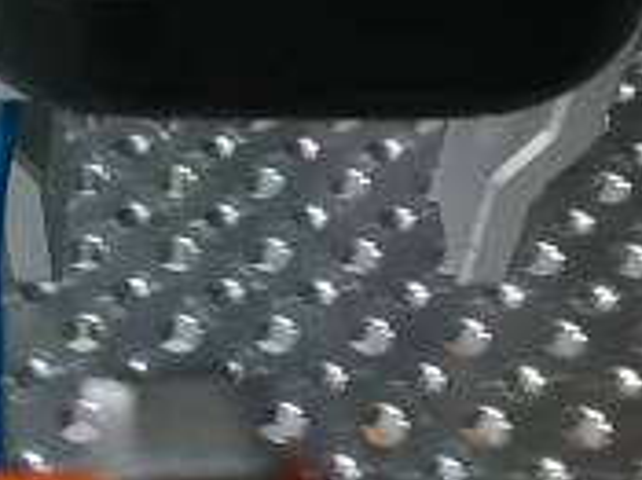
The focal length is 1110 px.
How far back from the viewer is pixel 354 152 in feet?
0.867

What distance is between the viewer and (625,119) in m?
0.282

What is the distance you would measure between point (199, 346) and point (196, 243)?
26 mm

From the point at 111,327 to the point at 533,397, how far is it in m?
0.087

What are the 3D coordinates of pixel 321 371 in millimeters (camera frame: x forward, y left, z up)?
(231, 0, -27)

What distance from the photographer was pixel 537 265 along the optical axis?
0.845ft

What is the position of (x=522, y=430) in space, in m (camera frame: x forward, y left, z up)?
(0.229, -0.039, -0.038)

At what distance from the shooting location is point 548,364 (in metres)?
0.239

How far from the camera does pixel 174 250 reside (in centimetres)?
24.2

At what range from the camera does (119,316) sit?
0.230m

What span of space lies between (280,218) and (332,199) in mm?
13

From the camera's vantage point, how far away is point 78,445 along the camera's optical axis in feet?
0.700

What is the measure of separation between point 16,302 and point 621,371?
0.126 meters

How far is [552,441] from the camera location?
0.229 metres

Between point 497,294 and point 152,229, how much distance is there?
76mm

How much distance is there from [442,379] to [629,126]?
88 millimetres

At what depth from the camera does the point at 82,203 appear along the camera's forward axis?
0.245 metres

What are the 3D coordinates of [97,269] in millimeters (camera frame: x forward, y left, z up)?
(236, 48, -6)
